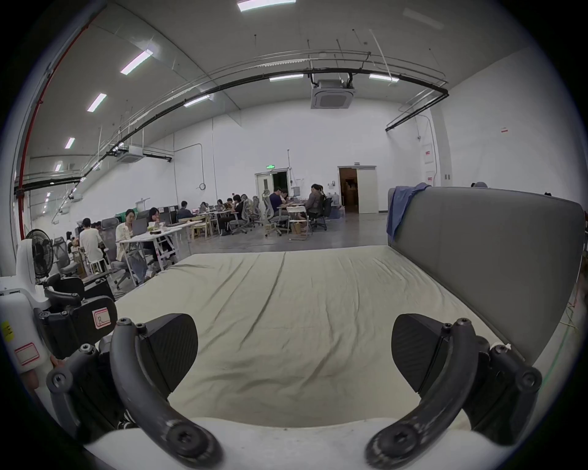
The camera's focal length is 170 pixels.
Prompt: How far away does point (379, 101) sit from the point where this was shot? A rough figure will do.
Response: 5.79 meters.

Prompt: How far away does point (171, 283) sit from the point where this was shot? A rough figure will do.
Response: 1.00 meters.

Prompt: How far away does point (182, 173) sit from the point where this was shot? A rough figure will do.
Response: 7.42 meters.

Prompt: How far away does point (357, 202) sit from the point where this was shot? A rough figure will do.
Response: 7.35 meters.

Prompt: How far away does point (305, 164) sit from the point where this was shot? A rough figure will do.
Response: 6.97 meters.

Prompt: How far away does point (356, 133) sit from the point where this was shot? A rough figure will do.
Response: 6.42 meters.

